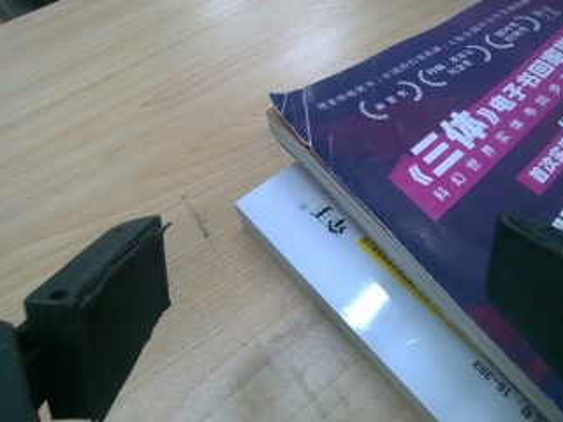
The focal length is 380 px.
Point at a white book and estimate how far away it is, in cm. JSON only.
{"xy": [354, 291], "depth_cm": 13.4}
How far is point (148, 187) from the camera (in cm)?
19.5
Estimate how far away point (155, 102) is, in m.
0.232
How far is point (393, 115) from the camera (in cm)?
15.7
